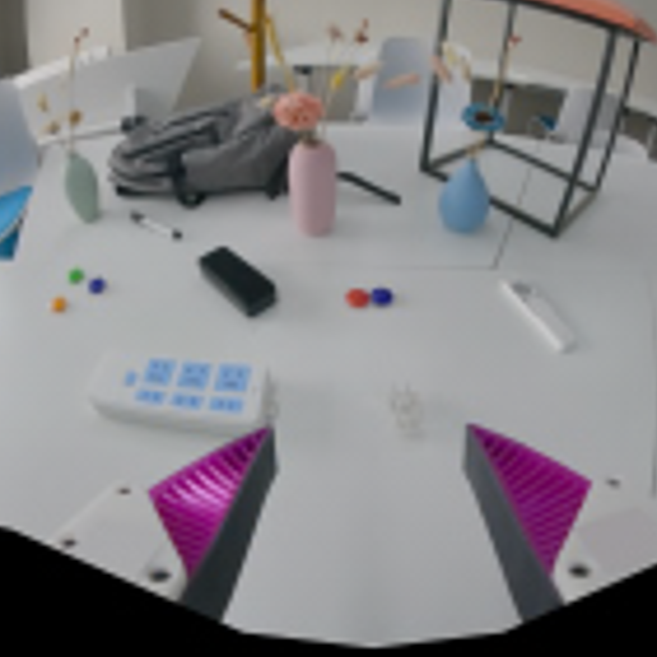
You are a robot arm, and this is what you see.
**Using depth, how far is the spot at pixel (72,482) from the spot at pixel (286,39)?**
108.9 in

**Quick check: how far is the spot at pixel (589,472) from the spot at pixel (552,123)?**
98.1 in

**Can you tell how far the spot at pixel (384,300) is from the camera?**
22.0 in

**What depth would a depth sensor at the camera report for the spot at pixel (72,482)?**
14.2 in

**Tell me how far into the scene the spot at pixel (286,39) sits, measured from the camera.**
86.6 in

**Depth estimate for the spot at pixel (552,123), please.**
81.0 in

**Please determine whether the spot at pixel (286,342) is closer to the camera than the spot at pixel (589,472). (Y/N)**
N

